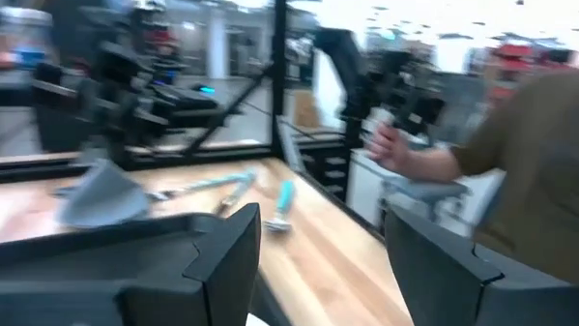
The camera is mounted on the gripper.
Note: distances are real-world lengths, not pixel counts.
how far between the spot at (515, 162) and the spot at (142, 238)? 66.2 cm
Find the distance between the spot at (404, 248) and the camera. 9.0 cm
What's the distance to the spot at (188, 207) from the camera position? 53.2 cm
